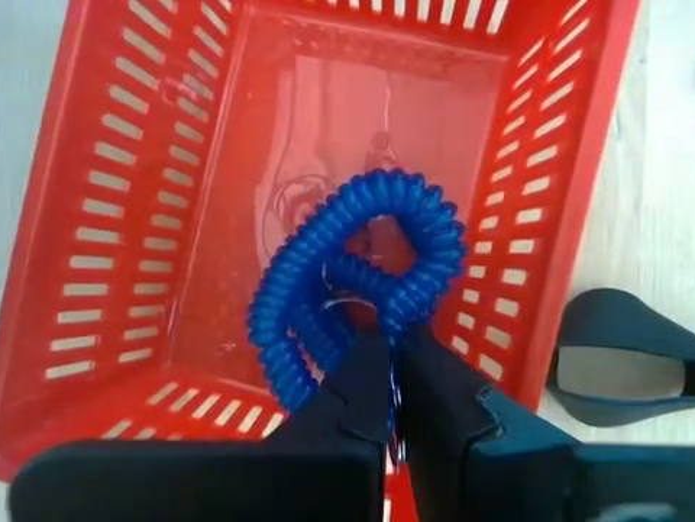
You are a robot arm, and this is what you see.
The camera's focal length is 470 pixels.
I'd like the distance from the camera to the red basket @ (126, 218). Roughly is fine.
0.13 m
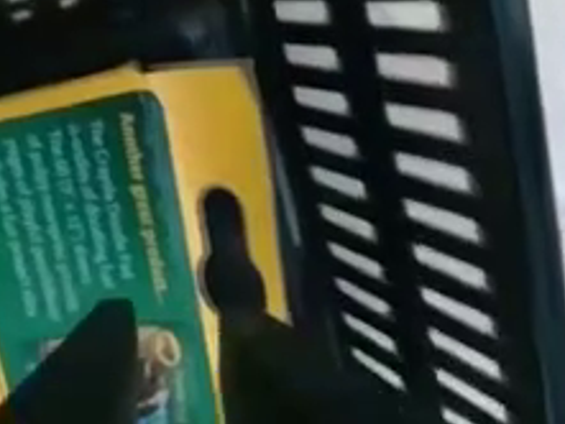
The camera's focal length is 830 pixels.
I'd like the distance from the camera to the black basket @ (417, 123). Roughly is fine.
0.11 m
